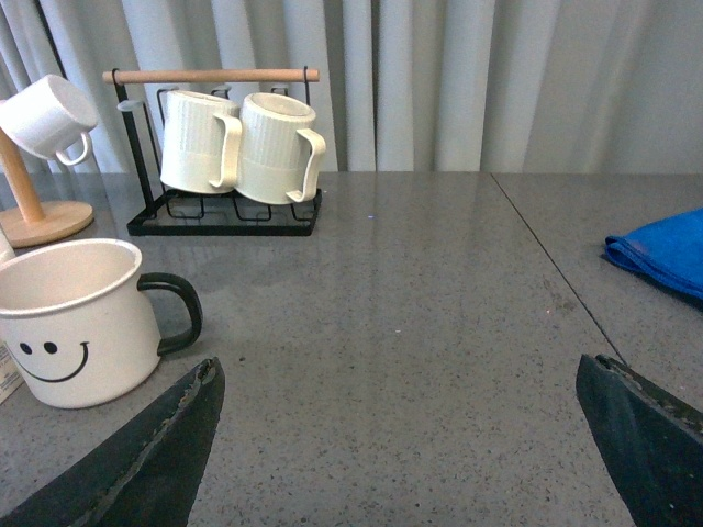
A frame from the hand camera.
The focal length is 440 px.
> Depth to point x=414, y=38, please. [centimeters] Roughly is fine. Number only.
65
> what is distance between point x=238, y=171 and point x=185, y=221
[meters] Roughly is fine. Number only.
0.14
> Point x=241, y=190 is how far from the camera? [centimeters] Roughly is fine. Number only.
47
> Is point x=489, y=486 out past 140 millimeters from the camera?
Yes
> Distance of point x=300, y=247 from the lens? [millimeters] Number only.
495
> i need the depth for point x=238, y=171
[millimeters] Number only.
464
